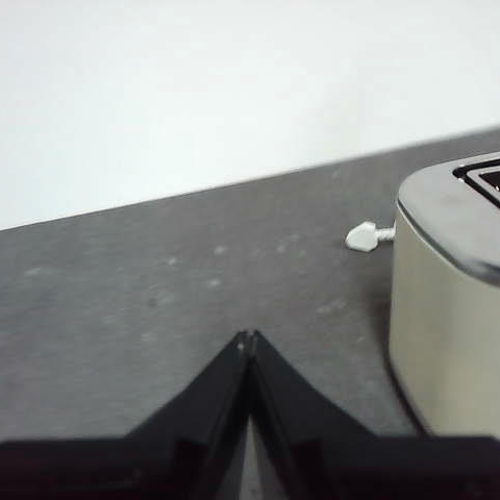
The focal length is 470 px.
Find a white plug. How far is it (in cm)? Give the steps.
Pixel: (364, 239)
Edge pixels: (369, 251), (371, 222)
Apparent size = sqrt((371 - 369)**2 + (251 - 222)**2) = 29 px
Real size ~ 3.6 cm
Depth = focal length * real size / apparent size = 470 * 3.6 / 29 = 58.3 cm
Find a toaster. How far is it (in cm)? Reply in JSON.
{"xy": [482, 343], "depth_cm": 26.7}
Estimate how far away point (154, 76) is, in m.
0.69
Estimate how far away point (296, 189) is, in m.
0.75
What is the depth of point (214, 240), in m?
0.65
